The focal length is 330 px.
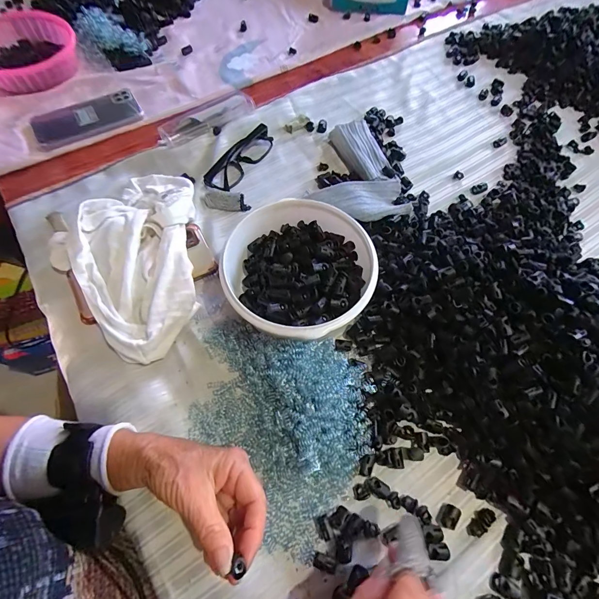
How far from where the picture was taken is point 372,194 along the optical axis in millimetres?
448

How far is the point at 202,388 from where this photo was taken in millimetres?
368

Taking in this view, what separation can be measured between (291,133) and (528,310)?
44.2cm

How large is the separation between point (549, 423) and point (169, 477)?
339 mm

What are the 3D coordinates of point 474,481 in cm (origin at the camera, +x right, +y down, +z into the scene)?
(16.7, 17.3, 31.7)

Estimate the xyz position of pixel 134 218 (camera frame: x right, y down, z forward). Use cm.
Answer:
(-21.2, -10.5, 42.8)

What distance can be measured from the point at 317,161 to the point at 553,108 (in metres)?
0.42

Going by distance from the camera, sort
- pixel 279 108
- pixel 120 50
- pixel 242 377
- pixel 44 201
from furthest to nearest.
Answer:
pixel 120 50 > pixel 279 108 > pixel 44 201 > pixel 242 377

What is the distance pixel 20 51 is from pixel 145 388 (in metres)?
1.29

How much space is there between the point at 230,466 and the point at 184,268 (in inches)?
8.83

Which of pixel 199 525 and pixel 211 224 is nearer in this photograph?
pixel 199 525

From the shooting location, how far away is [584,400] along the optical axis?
306 millimetres

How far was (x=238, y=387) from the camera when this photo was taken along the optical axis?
36.5 centimetres

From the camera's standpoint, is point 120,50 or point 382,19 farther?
point 120,50

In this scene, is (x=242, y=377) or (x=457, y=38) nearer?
(x=242, y=377)

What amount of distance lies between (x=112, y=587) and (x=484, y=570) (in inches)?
12.75

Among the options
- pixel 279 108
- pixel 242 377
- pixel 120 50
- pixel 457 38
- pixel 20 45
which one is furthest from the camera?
pixel 20 45

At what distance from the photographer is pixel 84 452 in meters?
0.29

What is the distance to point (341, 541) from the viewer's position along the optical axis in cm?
30.5

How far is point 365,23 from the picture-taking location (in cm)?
73.6

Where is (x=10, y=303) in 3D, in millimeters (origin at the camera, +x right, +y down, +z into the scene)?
(-696, 10, 801)

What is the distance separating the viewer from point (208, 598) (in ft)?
0.93

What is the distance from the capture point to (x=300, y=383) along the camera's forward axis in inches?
13.28
